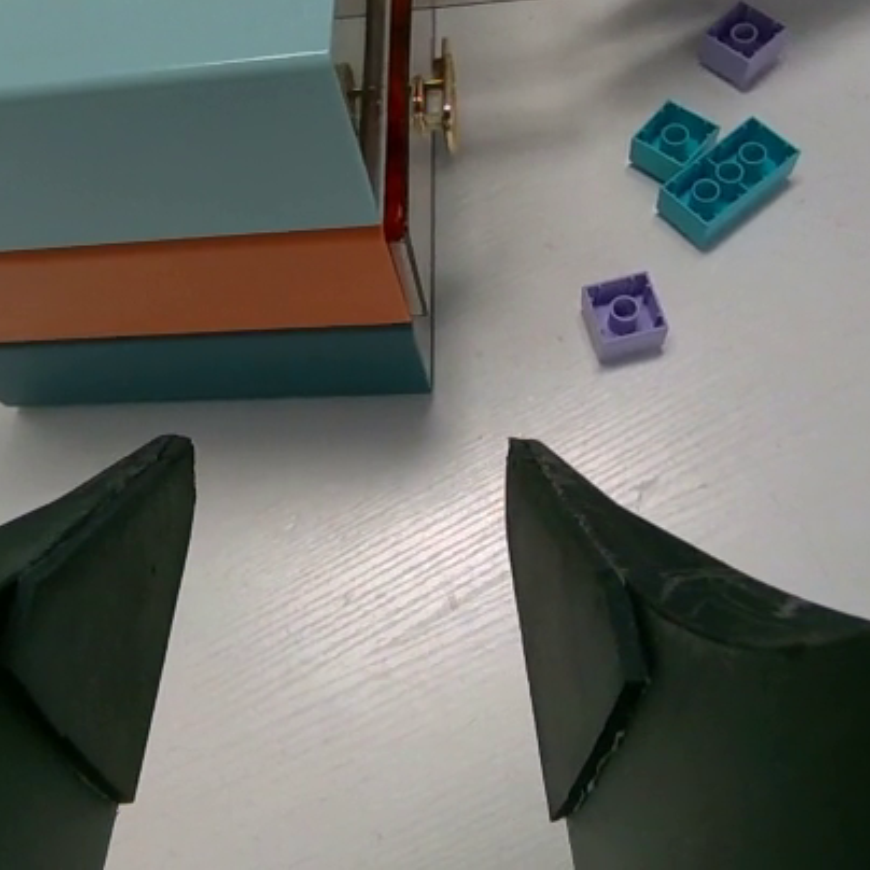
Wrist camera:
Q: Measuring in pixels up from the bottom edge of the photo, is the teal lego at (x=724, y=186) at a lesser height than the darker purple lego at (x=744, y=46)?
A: yes
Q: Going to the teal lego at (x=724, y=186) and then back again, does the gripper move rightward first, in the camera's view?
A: yes
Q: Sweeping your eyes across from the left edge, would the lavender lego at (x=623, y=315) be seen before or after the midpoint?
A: after
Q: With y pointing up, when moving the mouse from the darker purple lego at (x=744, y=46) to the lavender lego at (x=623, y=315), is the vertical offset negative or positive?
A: negative
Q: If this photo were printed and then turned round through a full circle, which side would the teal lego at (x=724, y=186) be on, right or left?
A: right
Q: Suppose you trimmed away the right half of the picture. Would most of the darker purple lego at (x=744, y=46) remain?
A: no
